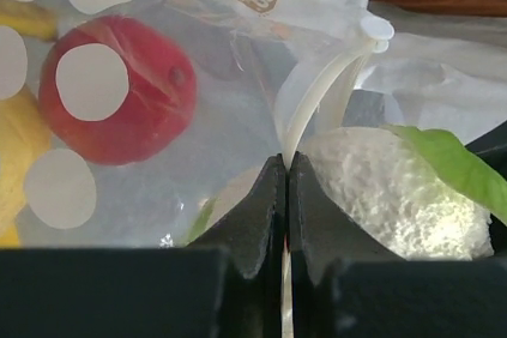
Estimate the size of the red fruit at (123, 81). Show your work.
True span ≈ 5.4 cm
Edge pixels: (65, 141), (167, 38)
Span in pixels = √((167 - 65)² + (141 - 38)²) = 145 px
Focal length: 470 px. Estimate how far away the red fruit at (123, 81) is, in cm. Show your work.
Distance = focal length · true span / span in pixels = 470 · 5.4 / 145 = 17.5 cm
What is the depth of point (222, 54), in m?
0.179
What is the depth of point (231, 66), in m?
0.176
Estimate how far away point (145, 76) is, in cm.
17.7
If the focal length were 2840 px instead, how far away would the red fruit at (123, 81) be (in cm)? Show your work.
Distance = focal length · true span / span in pixels = 2840 · 5.4 / 145 = 105.8 cm
